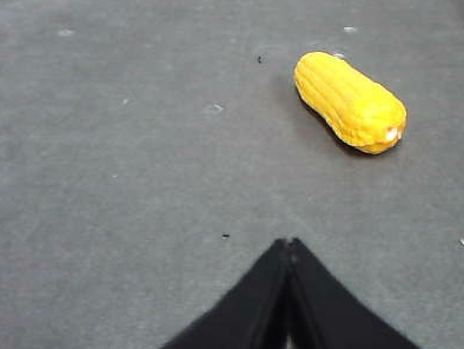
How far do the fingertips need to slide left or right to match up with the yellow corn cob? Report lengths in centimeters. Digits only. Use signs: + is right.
4.2
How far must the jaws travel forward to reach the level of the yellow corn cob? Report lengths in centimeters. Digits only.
25.0
